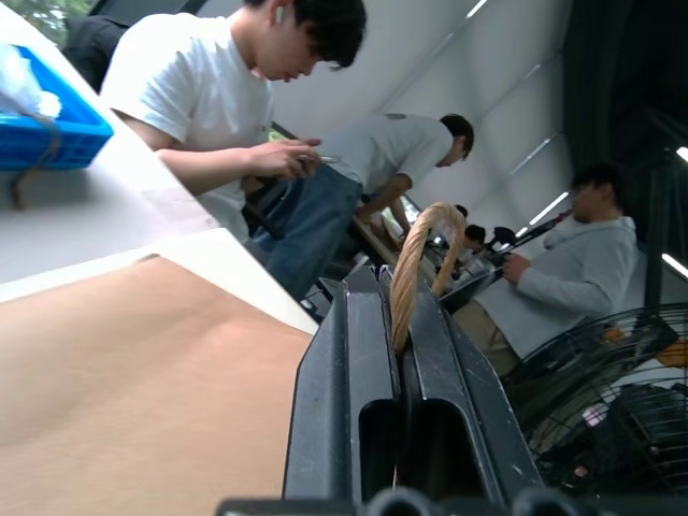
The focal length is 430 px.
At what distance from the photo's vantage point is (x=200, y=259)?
0.529 meters

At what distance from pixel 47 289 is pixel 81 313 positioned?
0.116 feet

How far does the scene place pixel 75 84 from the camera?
0.632 meters

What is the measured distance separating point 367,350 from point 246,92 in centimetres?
96.8

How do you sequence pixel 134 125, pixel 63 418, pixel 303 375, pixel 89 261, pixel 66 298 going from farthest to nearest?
pixel 134 125 → pixel 89 261 → pixel 66 298 → pixel 63 418 → pixel 303 375

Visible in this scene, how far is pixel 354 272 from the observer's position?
8.4 centimetres

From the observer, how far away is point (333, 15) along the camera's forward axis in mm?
838

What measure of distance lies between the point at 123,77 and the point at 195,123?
0.480 feet

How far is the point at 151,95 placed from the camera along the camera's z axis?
75.2 cm

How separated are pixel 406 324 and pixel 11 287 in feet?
1.090

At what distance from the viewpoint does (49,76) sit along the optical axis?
44.5cm

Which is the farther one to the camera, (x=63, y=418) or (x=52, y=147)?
(x=52, y=147)

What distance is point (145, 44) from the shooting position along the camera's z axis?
0.773 meters

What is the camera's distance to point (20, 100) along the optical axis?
14.04 inches

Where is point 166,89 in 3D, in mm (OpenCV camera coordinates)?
(-325, -307, 769)

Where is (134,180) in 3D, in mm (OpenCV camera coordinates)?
(-271, -100, 545)

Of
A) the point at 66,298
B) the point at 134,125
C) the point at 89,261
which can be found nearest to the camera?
the point at 66,298

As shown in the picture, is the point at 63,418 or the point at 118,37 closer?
the point at 63,418

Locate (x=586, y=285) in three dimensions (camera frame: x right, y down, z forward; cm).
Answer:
(73.3, 8.6, 126.8)

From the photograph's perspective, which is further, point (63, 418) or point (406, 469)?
point (63, 418)

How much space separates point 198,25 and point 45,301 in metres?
0.741

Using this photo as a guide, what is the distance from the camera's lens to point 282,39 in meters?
0.869

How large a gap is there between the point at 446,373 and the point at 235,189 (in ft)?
3.387
